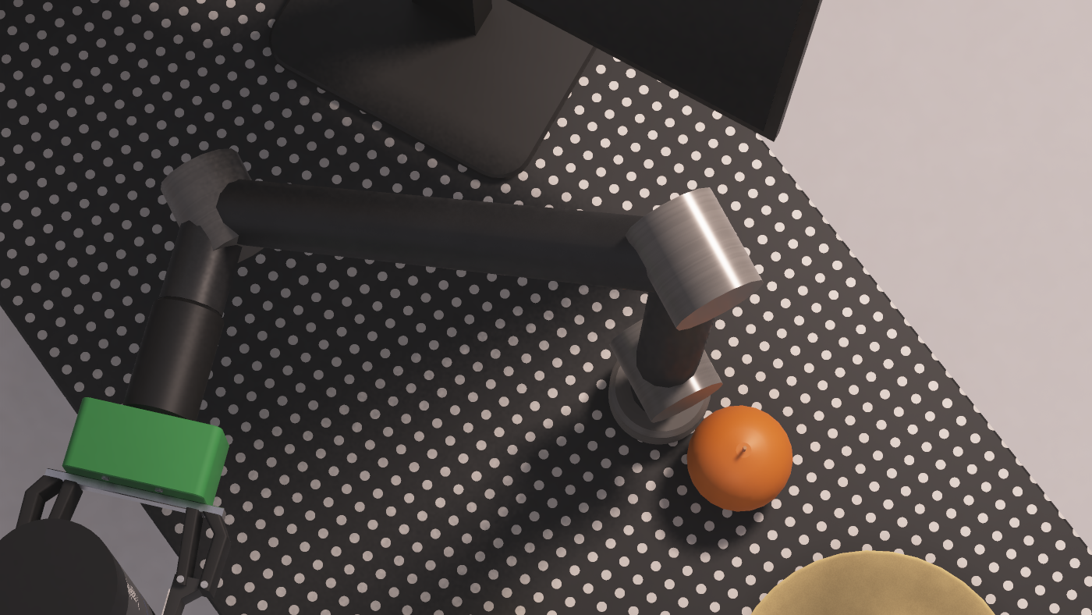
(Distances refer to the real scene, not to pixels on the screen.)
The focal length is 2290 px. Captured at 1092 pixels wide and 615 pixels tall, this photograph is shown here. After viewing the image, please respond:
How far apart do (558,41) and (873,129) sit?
77.7cm

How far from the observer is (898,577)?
5.295 feet

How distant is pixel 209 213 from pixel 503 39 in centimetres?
34.0

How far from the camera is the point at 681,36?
1451 mm

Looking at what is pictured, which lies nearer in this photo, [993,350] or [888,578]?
[888,578]

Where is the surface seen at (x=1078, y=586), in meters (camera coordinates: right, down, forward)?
(0.378, 0.198, 1.626)

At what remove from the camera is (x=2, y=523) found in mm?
2314

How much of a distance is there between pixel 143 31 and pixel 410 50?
0.667 ft

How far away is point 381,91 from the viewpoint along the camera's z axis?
5.577 feet

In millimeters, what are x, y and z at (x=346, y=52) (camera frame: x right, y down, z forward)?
(-149, -190, 1707)

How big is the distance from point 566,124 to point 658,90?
7.4 centimetres

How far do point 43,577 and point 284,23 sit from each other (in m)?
0.59

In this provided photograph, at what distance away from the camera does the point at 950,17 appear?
2438 millimetres

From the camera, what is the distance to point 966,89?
2.42 meters

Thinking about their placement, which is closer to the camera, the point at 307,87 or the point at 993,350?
the point at 307,87

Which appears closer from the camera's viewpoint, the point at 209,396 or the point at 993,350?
the point at 209,396

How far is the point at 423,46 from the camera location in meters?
1.71

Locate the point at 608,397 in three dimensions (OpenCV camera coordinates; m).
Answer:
(0.045, 0.065, 1.648)

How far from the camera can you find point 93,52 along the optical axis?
5.635 feet

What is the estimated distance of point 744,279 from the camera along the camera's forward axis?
1247 millimetres

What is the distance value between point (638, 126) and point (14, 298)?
477mm
